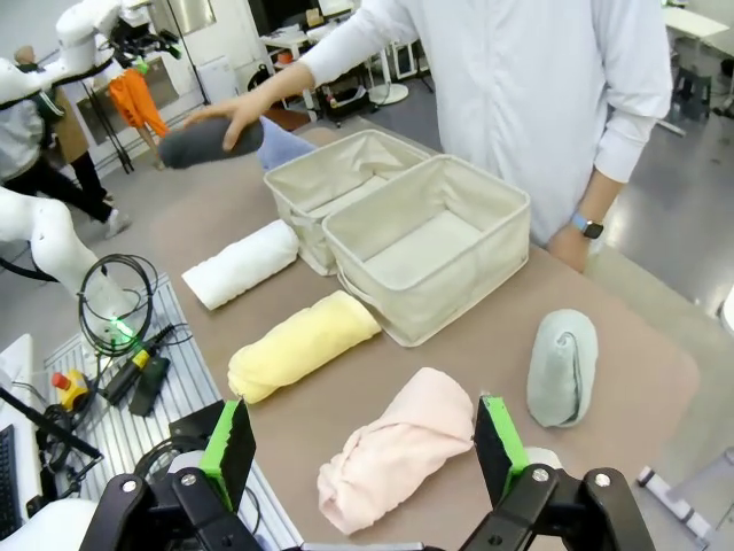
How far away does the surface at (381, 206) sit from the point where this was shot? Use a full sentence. The z-distance from the camera to the surface at (381, 206) is 71.6 centimetres.
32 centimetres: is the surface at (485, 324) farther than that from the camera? Yes.
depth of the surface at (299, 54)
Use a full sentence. As far as I can tell, the surface at (299, 54) is 285.2 centimetres from the camera.
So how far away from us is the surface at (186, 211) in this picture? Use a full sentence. From where the picture was taken, the surface at (186, 211) is about 103.9 centimetres away.
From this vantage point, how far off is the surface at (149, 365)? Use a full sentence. Measured from the camera, the surface at (149, 365) is 87.2 centimetres away.
